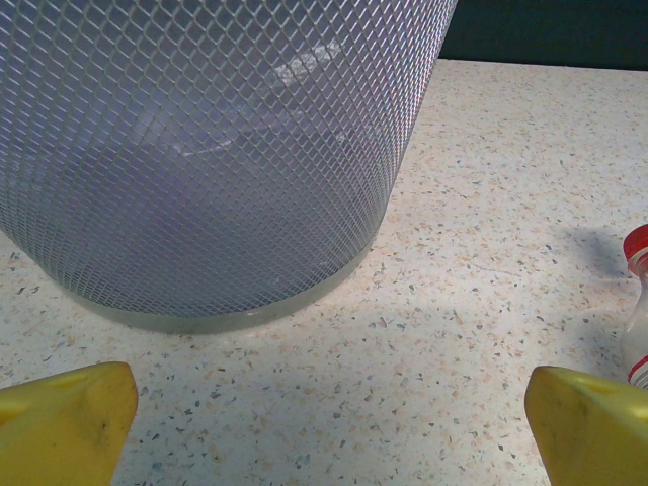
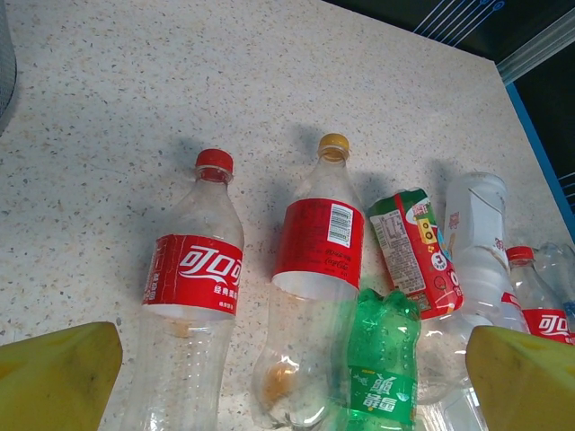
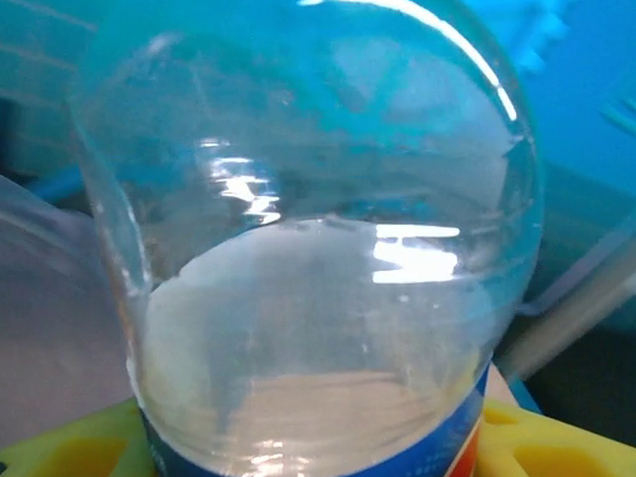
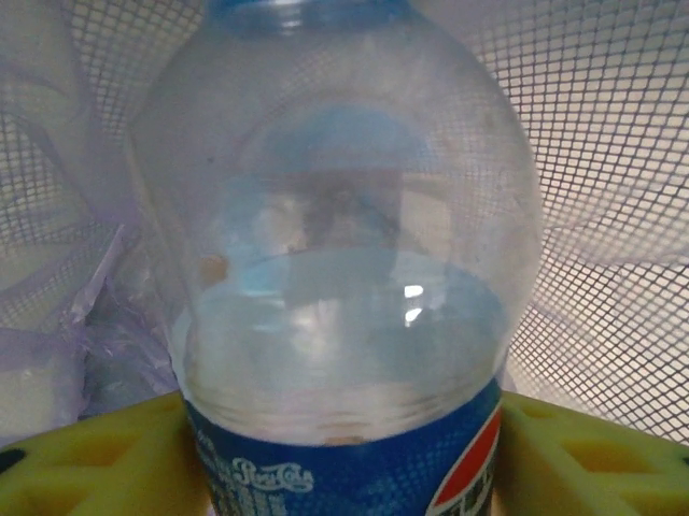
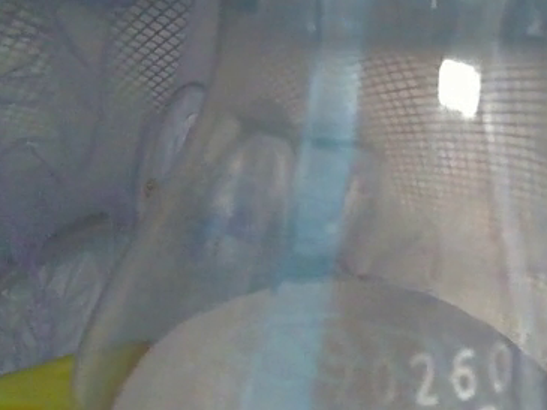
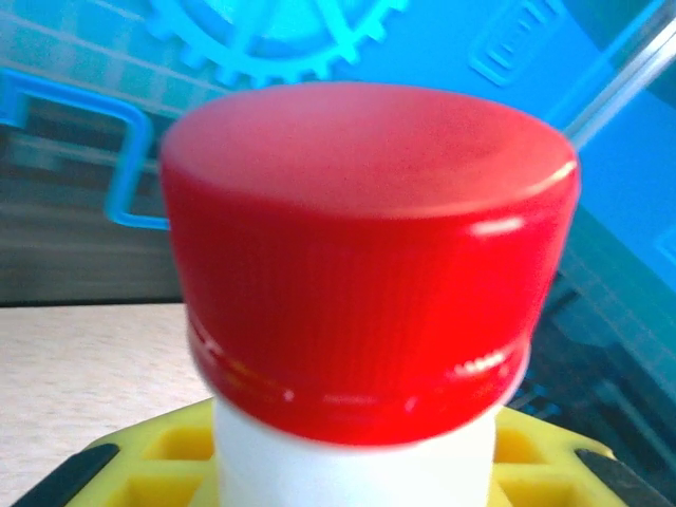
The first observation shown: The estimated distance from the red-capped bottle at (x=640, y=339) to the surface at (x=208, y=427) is 20.6 centimeters.
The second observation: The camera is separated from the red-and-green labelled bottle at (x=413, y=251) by 32.0 centimeters.
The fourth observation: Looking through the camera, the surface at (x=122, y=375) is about 23.0 centimeters away.
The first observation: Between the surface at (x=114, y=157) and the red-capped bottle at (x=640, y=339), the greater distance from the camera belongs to the red-capped bottle at (x=640, y=339).
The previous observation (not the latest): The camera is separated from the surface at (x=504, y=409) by 6.2 centimeters.
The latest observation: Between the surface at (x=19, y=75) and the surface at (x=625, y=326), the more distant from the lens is the surface at (x=625, y=326).
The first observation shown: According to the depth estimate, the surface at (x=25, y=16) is 7.6 centimeters from the camera.
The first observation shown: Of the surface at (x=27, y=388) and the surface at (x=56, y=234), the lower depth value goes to the surface at (x=27, y=388).
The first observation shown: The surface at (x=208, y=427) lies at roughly 16.1 centimeters from the camera.
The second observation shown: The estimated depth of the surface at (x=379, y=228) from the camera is 33.6 centimeters.
